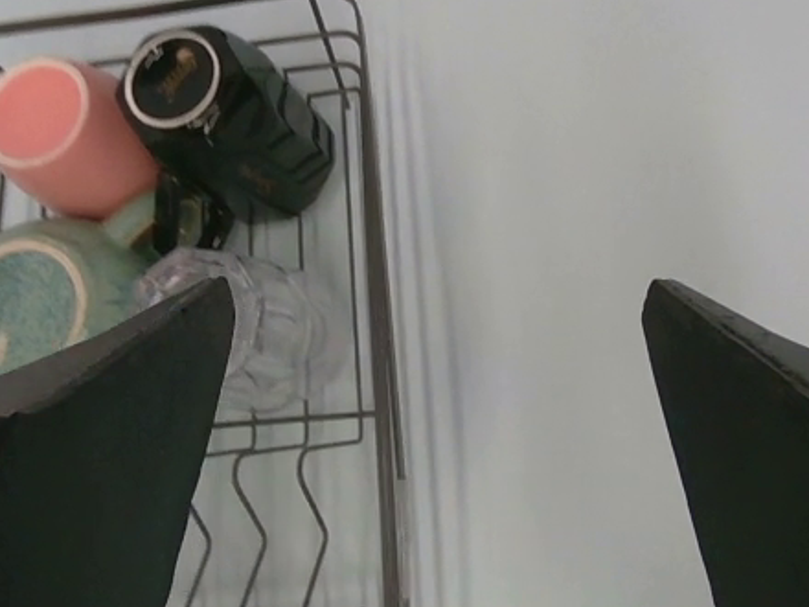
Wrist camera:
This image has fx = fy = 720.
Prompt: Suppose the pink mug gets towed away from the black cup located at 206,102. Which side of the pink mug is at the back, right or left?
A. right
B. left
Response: A

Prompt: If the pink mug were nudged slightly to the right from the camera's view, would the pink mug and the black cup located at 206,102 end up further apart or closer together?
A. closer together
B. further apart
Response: A

